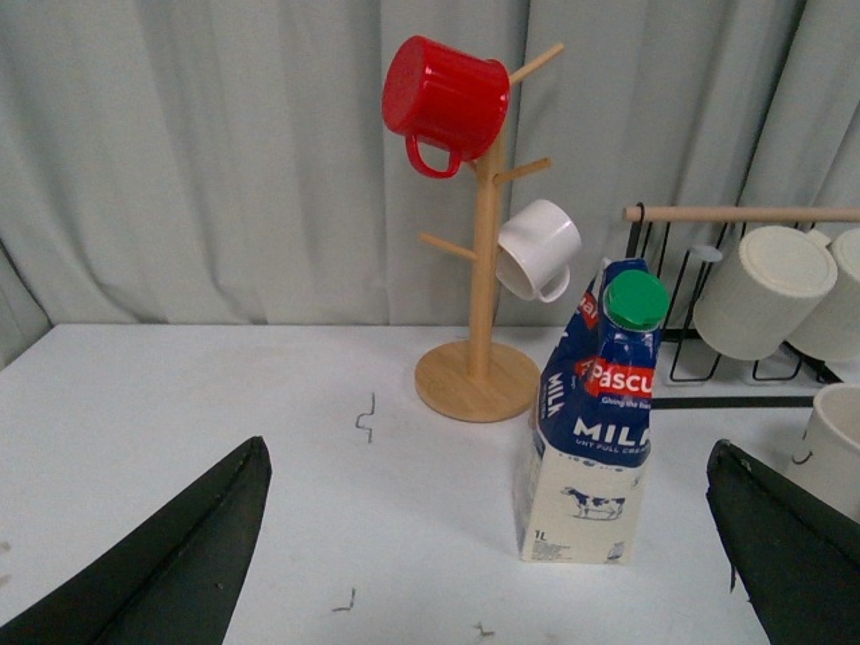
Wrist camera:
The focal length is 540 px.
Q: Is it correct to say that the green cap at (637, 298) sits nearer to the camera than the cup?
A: yes
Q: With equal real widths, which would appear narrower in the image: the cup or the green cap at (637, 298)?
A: the cup
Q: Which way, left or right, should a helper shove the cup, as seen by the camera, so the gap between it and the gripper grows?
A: right
